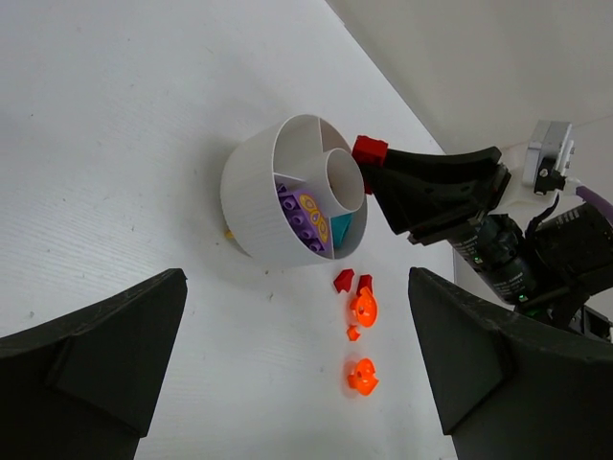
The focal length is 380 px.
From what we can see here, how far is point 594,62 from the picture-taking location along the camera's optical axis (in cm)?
72.0

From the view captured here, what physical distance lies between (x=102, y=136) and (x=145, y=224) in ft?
0.258

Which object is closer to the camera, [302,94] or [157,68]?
[157,68]

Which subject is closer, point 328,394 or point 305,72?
point 328,394

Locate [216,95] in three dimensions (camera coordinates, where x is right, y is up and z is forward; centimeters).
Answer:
(-10.0, 15.2, 40.6)

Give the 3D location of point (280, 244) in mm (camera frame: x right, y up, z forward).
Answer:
(-26, -9, 338)

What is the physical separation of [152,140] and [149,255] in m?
0.106

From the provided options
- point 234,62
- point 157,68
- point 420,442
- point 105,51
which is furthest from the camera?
point 420,442

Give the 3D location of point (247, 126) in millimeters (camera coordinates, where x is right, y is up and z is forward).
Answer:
(-71, 126, 434)

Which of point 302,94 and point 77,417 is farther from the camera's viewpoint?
point 302,94

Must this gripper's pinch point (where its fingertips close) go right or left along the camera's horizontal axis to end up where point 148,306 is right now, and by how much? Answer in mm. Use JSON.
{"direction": "left", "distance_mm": 45}

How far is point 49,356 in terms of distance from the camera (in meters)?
0.074

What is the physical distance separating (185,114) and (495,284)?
348 mm

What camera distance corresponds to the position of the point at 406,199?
1.165ft

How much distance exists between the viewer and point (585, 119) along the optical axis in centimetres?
85.7

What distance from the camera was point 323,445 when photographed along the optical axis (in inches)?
17.14

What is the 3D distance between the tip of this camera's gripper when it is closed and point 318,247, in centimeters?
18.4

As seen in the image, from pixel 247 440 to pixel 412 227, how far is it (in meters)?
0.259

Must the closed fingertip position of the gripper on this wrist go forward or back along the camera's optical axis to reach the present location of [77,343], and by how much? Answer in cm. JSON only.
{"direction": "back", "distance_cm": 6.7}

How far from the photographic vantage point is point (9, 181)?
25.1cm

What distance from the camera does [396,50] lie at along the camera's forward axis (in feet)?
2.431

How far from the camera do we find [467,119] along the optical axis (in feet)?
2.955

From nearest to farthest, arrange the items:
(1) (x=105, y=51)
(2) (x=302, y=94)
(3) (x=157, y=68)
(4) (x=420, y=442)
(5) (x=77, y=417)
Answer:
(5) (x=77, y=417), (1) (x=105, y=51), (3) (x=157, y=68), (2) (x=302, y=94), (4) (x=420, y=442)

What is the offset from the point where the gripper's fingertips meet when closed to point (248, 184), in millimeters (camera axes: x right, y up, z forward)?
(-48, 61, 182)

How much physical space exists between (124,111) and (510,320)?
0.338 meters

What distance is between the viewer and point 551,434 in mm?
66

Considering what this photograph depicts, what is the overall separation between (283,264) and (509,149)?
2.804 feet
